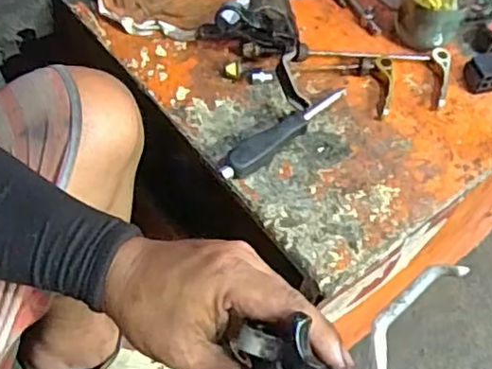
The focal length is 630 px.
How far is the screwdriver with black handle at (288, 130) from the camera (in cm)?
56.7
